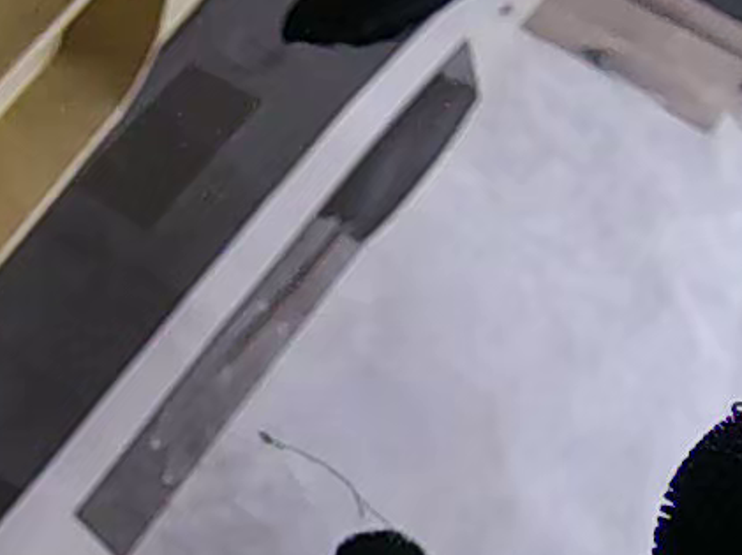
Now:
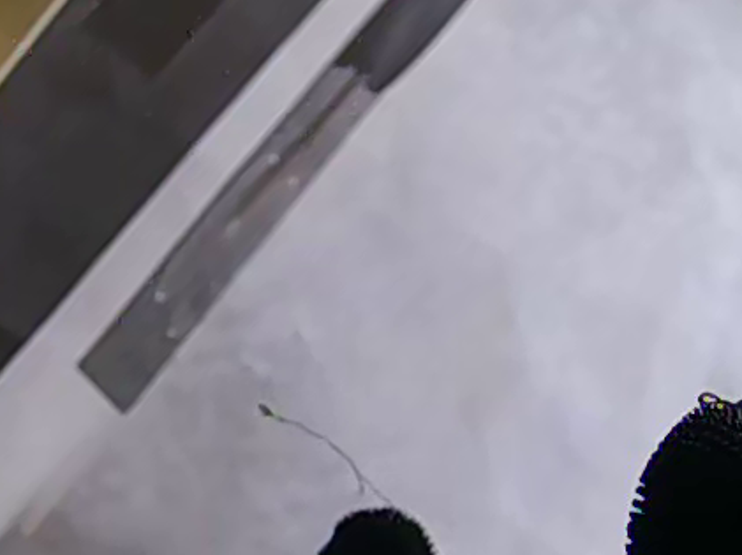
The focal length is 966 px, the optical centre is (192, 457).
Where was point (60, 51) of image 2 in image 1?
[57, 210]
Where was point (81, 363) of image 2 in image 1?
[79, 511]
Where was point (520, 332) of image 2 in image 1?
[512, 467]
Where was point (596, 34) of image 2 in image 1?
[571, 177]
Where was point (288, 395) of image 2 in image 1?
[284, 537]
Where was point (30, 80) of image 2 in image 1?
[29, 237]
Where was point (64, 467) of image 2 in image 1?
out of view
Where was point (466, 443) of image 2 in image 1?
out of view
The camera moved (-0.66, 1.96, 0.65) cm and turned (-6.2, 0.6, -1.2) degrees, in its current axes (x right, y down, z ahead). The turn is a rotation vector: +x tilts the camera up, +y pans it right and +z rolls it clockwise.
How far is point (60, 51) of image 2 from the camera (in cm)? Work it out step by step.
In image 1: (57, 210)
Lens distortion: small
Without the rotation = (57, 210) rotated by (6.2, -0.6, 1.2) degrees = (48, 91)
Disparity in y = 91 - 51 = 40 px
Pixels from centre = 91 - 457 = -366 px
Depth = (focal length · move down - pixels from centre · move ahead) / disparity = (966 · 1.96 - (-366) · 0.65) / 40 = (1893.36 - (-237.9)) / 40 = 2131.26 / 40 = 53.3 cm
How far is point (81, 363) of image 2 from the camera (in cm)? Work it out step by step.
In image 1: (79, 511)
Lens distortion: small
Without the rotation = (79, 511) rotated by (6.2, -0.6, 1.2) degrees = (69, 404)
Disparity in y = 404 - 363 = 41 px
Pixels from centre = 404 - 457 = -53 px
Depth = (focal length · move down - pixels from centre · move ahead) / disparity = (966 · 1.96 - (-53) · 0.65) / 41 = (1893.36 - (-34.45)) / 41 = 1927.81 / 41 = 47.0 cm
